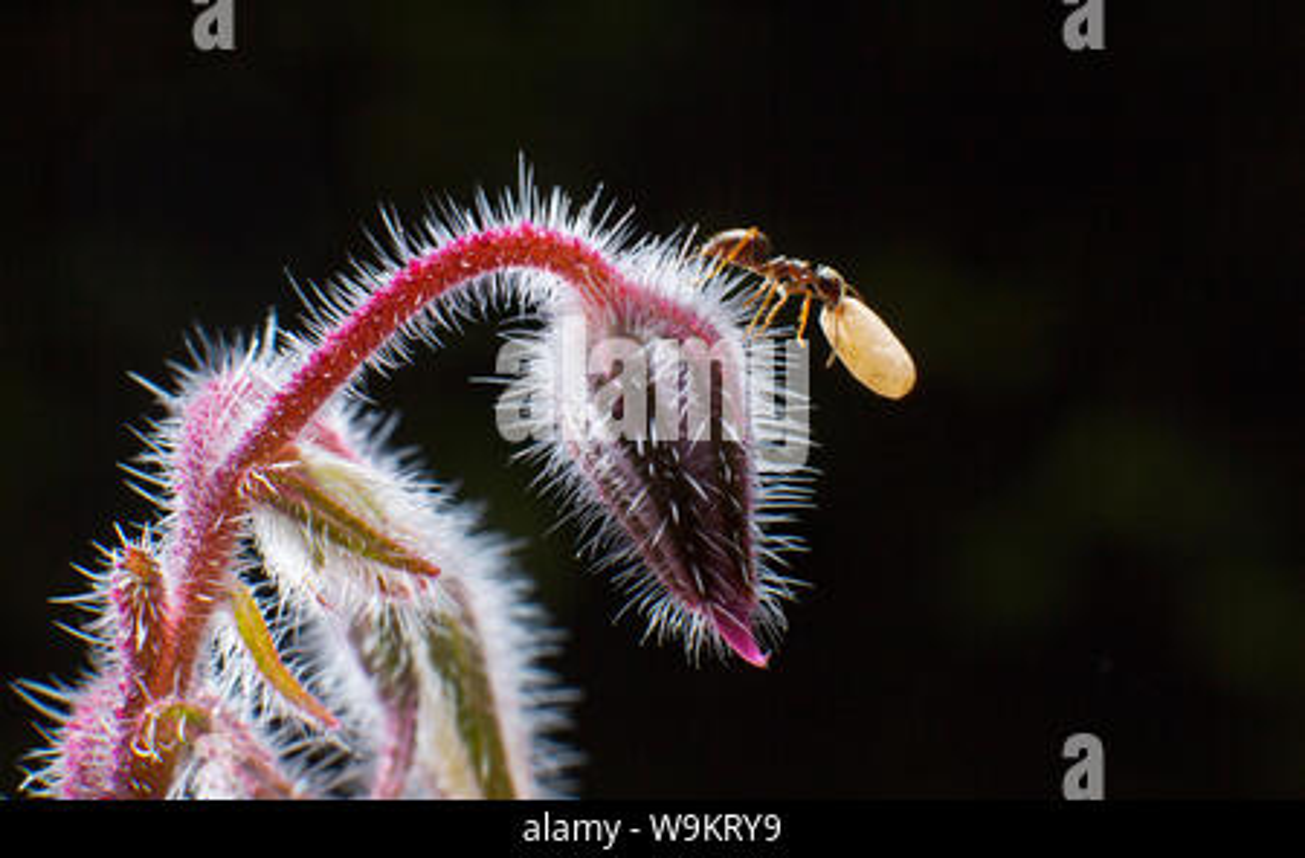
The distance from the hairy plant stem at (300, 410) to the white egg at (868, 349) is 17 millimetres.
